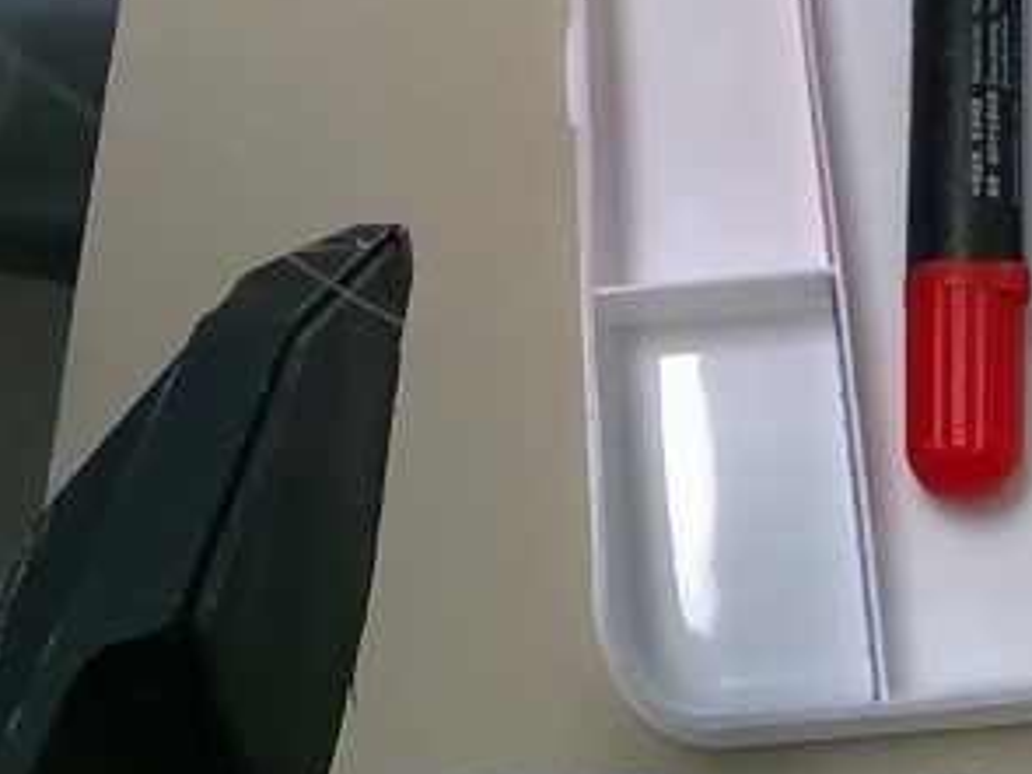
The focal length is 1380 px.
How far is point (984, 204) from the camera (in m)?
0.200
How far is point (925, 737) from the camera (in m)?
0.186
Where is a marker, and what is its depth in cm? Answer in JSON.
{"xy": [967, 117], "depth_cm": 20.5}
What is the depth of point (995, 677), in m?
0.182
